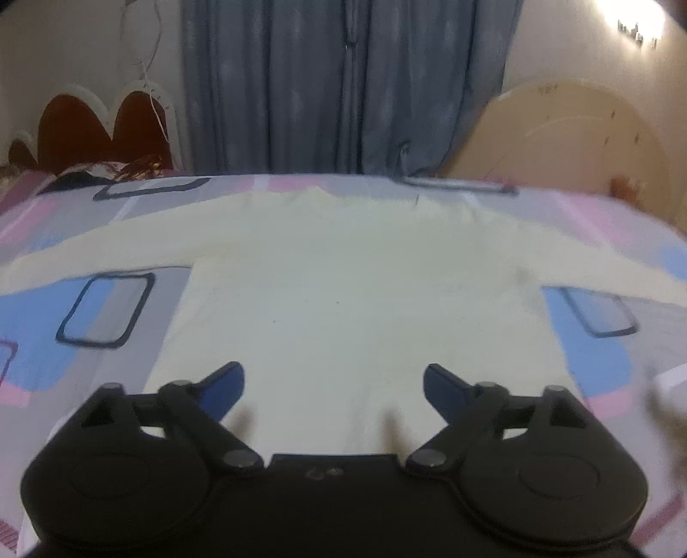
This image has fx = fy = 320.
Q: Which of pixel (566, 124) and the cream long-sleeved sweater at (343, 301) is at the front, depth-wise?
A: the cream long-sleeved sweater at (343, 301)
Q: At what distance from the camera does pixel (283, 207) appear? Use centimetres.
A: 42.0 centimetres
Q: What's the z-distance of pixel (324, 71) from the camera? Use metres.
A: 1.059 metres
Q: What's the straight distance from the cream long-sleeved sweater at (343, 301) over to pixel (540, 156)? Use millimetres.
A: 1520 millimetres
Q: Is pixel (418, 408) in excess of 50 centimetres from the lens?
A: no
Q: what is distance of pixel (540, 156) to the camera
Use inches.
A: 48.6 inches
